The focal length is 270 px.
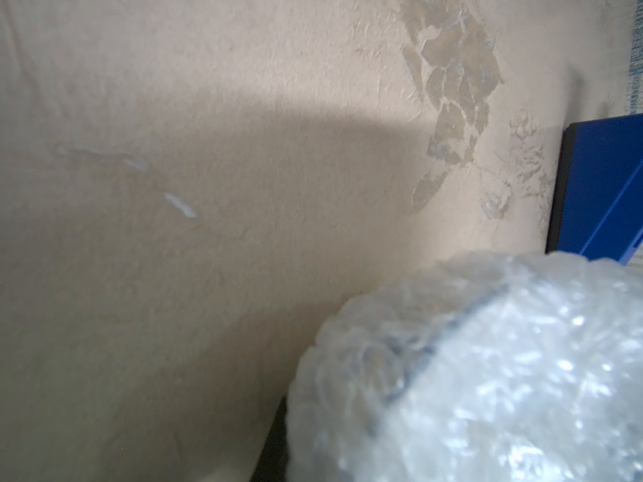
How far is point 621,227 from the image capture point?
0.230 metres

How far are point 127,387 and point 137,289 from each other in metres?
0.025

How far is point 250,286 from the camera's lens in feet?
0.284

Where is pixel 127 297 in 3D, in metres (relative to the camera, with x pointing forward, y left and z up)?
(0.068, 0.049, -0.013)

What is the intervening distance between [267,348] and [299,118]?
74 mm

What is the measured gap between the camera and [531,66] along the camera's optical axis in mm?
183

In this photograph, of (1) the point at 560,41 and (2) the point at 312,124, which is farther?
(1) the point at 560,41

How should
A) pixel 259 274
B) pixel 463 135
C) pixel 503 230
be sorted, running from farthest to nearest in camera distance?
pixel 503 230
pixel 463 135
pixel 259 274

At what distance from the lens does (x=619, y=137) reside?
230mm

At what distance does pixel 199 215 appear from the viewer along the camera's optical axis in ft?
0.246

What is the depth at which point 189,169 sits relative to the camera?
72mm

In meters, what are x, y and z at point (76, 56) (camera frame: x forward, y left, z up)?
(0.056, 0.053, 0.037)

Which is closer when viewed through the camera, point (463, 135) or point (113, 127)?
point (113, 127)

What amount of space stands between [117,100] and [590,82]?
38.0cm

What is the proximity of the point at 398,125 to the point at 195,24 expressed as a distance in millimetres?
82

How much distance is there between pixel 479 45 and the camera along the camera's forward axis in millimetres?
143

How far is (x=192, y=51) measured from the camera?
0.068 meters

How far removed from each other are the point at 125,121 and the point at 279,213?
0.045 m

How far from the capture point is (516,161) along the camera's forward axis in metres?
0.190

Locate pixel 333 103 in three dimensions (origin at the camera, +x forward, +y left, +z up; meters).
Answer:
(0.095, -0.004, 0.046)

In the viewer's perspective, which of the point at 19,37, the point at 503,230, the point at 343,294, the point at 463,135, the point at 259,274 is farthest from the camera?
the point at 503,230

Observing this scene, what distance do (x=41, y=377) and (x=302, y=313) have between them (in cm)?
6.9

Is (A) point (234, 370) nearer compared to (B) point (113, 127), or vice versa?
(B) point (113, 127)
